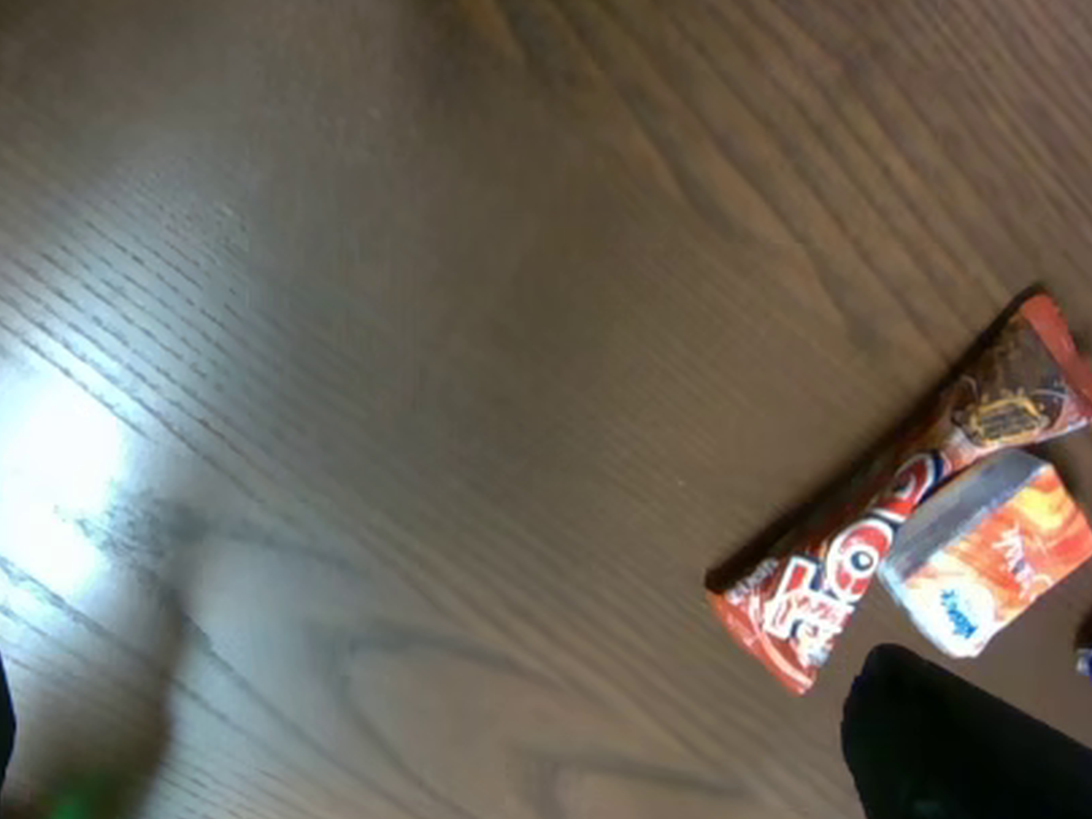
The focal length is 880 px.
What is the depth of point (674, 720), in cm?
38.3
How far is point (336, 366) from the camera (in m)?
0.31
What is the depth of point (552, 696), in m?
0.37
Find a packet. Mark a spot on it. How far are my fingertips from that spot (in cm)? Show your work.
Where the fingertips would meet: pixel (415, 696), depth ~ 9.5 cm
Packet: pixel (1028, 395), depth ~ 32.1 cm
Ahead = object depth - fingertip depth = 32.1 - 9.5 = 22.6 cm
Right of the fingertips ~ 22.3 cm
Down from the fingertips ~ -3.0 cm
Distance = sqrt(ahead**2 + right**2 + down**2) = sqrt(22.6**2 + 22.3**2 + (-3.0)**2) = 31.9 cm
